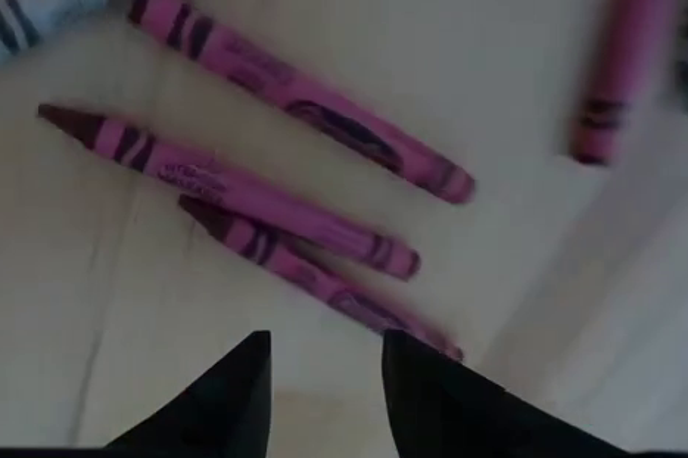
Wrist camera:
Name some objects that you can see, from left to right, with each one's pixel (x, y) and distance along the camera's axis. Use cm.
- pink crayon: [198, 174]; 10.1 cm
- pink crayon: [221, 50]; 9.0 cm
- pink crayon: [264, 246]; 10.9 cm
- pink crayon: [635, 28]; 9.8 cm

